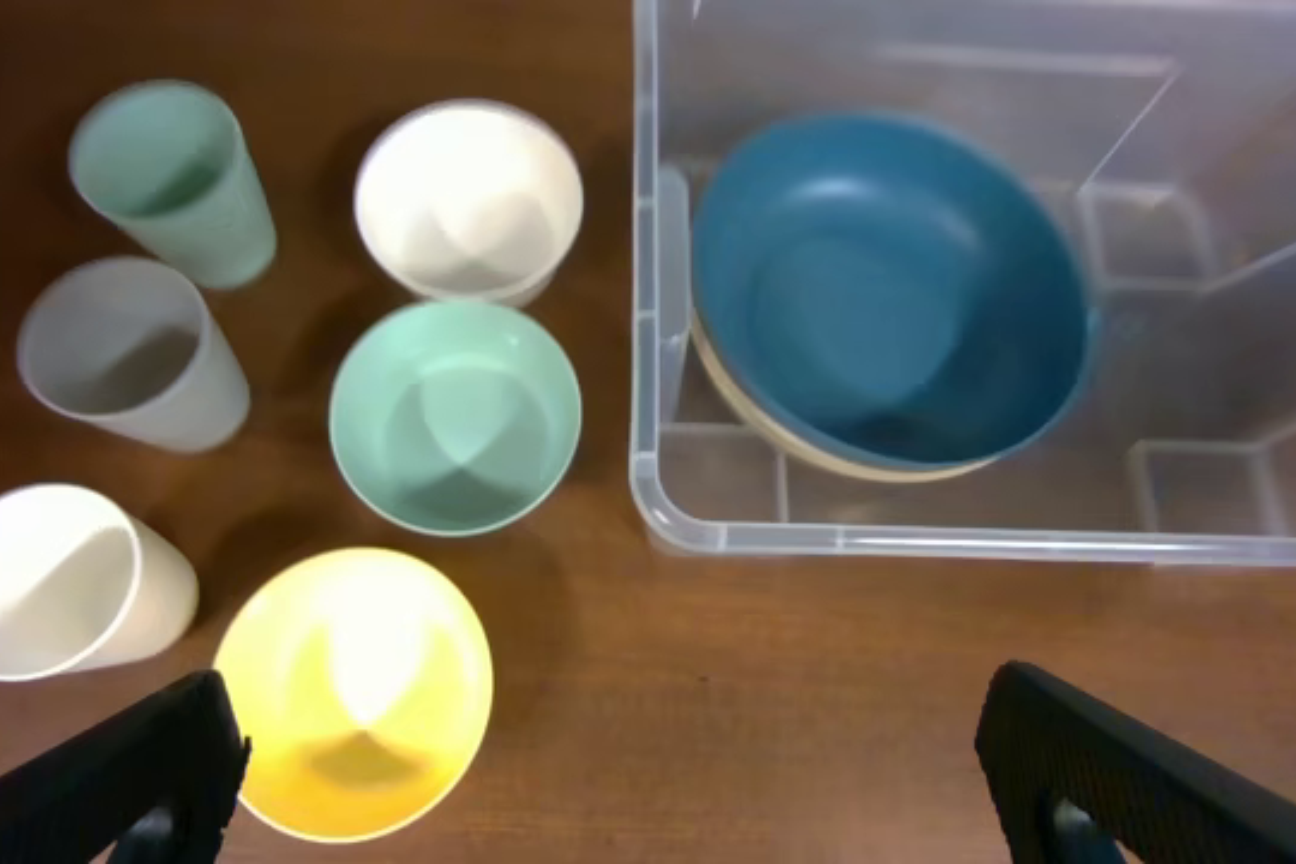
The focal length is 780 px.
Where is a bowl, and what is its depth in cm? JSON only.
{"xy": [891, 286], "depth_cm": 43.4}
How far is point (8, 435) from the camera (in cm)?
40.2
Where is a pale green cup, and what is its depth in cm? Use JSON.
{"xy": [454, 404], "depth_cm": 42.0}
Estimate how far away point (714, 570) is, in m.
0.403
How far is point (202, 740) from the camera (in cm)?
8.7
